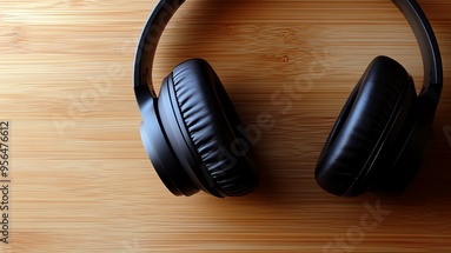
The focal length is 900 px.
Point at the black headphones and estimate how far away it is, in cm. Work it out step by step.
Location: (211, 114)
Endpoints: (136, 93), (442, 84)
Apparent size = sqrt((442 - 136)^2 + (93 - 84)^2) = 306 px
Physical size: about 18.2 cm
Distance from the camera = focal length * physical size / apparent size = 900 * 18.2 / 306 = 53.5 cm
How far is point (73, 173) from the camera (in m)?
0.591
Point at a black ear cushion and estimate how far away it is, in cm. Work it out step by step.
Location: (365, 125)
Endpoints: (327, 191), (399, 65)
Apparent size = sqrt((399 - 327)^2 + (191 - 65)^2) = 145 px
Physical size: about 8.5 cm
Distance from the camera = focal length * physical size / apparent size = 900 * 8.5 / 145 = 52.8 cm
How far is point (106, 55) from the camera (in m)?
0.593
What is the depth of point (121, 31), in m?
0.594
